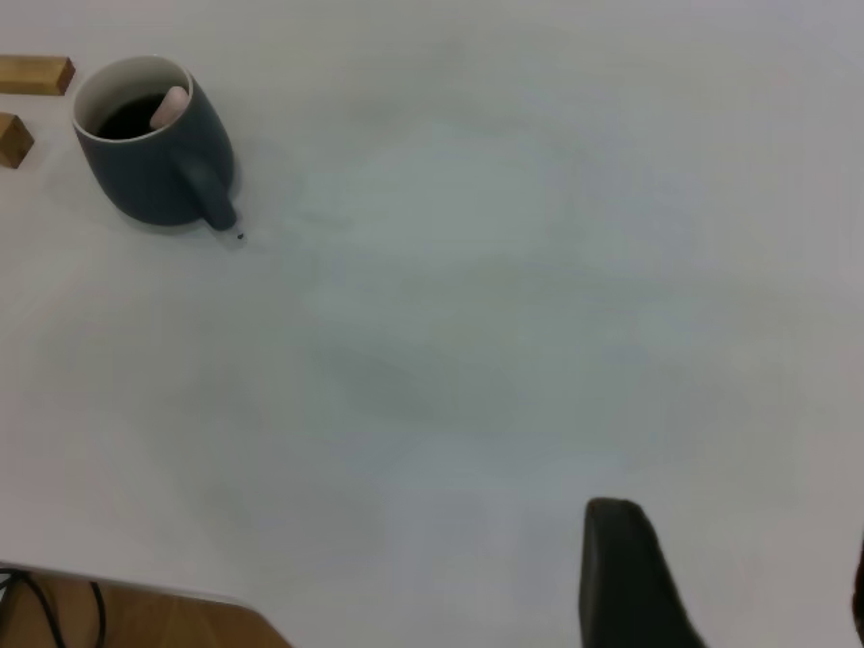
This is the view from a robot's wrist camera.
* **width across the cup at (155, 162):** 3.7 in
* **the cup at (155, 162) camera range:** 21.6 in
